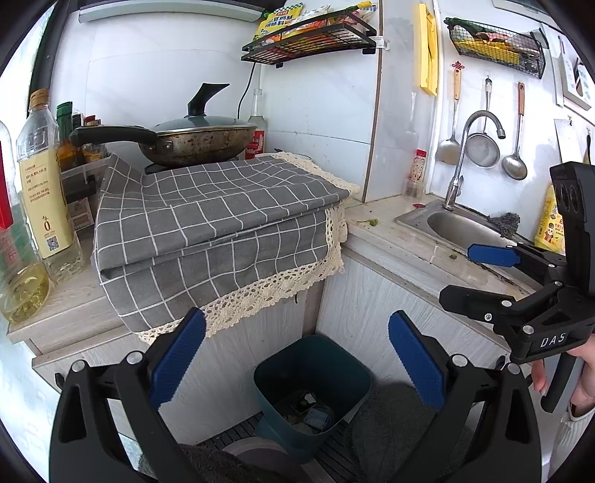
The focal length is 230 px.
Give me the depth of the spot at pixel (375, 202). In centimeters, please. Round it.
53 cm
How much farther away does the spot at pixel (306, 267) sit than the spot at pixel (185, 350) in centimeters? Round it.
25 cm
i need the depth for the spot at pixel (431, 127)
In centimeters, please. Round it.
61 cm
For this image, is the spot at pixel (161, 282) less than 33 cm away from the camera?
Yes
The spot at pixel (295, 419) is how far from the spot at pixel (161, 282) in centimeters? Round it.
62 cm
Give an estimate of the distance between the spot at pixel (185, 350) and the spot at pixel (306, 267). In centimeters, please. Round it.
26 cm
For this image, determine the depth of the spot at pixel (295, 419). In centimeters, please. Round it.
55 cm
